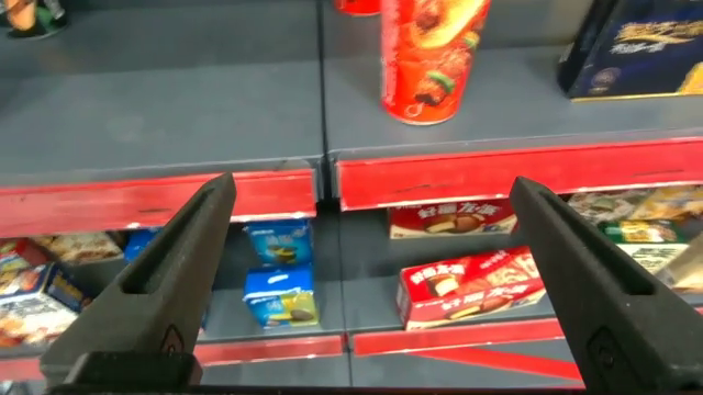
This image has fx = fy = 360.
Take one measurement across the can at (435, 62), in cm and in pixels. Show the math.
Real span ≈ 6.5 cm
Opposite edges: (382, 62), (472, 62)
Apparent span = 472 − 382 = 90 px
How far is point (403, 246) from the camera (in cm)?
66.7
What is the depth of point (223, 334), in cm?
58.0
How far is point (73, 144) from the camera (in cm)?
29.8
